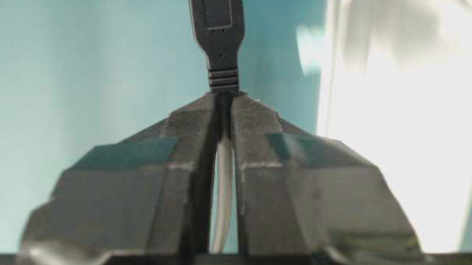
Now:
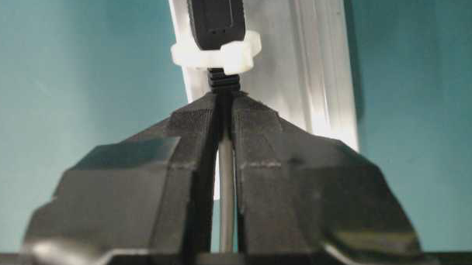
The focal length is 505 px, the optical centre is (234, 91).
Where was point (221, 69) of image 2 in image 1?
moved
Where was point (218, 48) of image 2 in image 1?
moved
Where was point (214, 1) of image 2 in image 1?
moved
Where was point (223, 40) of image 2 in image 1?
moved
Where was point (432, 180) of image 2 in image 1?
out of view
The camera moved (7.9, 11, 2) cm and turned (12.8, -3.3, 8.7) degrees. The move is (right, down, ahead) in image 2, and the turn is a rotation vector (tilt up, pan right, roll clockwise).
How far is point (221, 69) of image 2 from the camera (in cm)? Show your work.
In image 1: it moved, so can't triangulate
Estimated depth ≈ 16.0 cm
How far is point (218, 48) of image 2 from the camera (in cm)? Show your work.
In image 1: it moved, so can't triangulate
Estimated depth ≈ 15.6 cm
